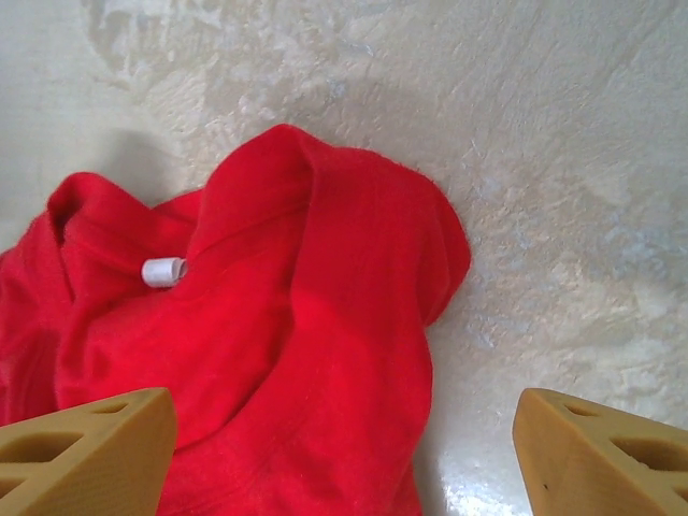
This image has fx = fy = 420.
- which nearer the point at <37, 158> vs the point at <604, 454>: point at <604, 454>
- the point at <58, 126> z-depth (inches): 8.3
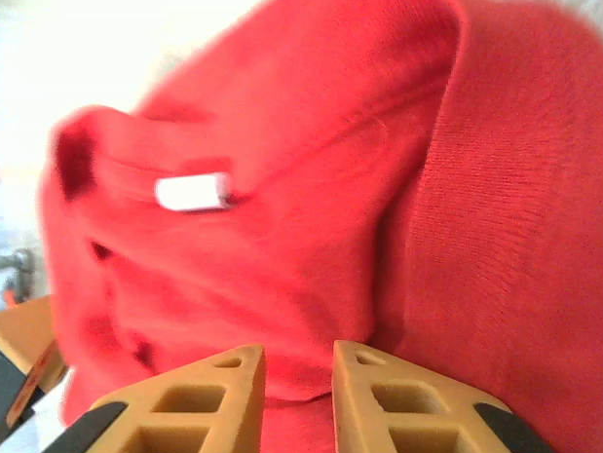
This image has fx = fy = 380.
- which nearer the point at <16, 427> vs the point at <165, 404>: point at <165, 404>
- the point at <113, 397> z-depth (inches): 2.6
